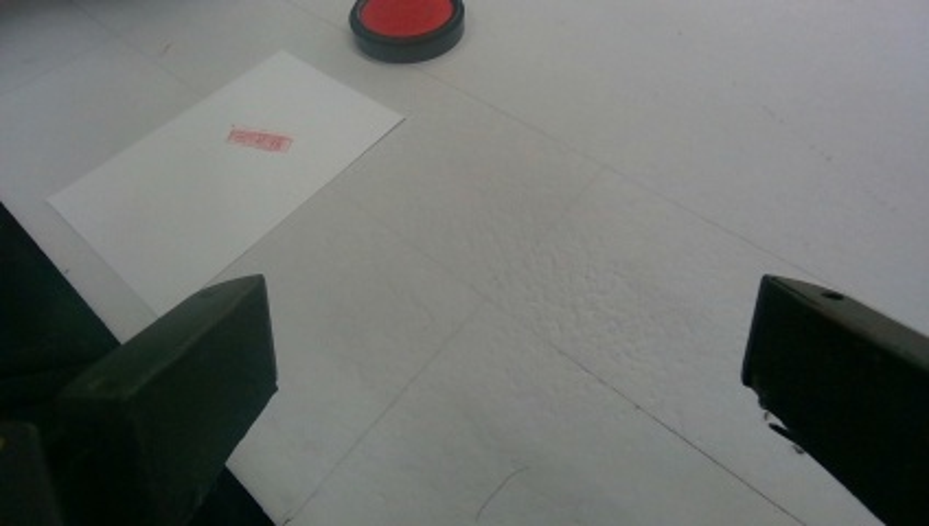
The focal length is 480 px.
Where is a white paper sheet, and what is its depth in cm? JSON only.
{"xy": [171, 209], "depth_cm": 22.6}
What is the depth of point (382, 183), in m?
0.230
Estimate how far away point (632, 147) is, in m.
0.235
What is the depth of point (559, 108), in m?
0.252
